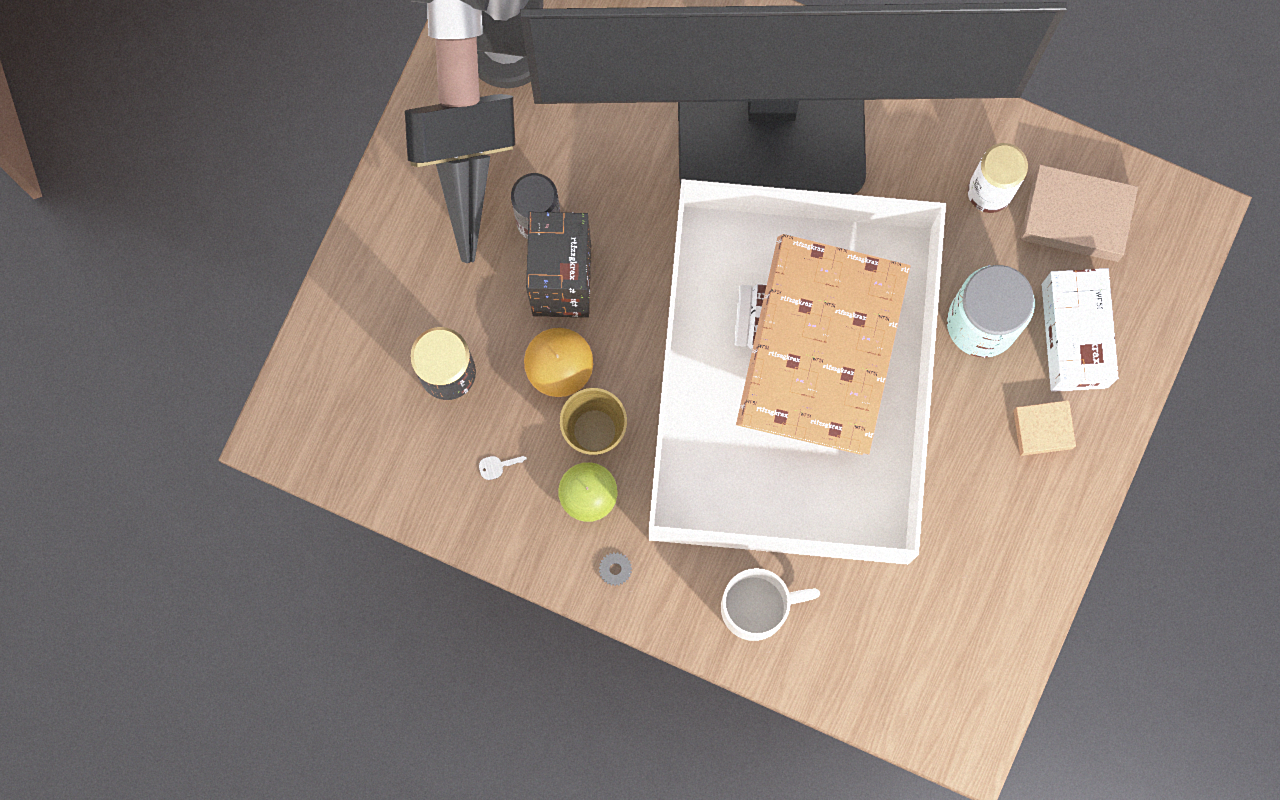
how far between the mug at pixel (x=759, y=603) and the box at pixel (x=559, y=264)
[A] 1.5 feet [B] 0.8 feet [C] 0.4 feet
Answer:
A
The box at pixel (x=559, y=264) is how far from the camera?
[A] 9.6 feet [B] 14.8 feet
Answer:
A
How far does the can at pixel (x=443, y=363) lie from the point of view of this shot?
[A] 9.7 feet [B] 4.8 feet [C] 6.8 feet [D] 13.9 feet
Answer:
A
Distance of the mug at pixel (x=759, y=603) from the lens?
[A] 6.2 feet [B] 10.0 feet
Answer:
B
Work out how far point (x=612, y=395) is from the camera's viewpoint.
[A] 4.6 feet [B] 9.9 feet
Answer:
B
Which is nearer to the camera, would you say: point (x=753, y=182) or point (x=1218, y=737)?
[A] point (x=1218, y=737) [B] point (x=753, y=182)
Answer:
B
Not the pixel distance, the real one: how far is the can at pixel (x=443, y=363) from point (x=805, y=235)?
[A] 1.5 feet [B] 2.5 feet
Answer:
A
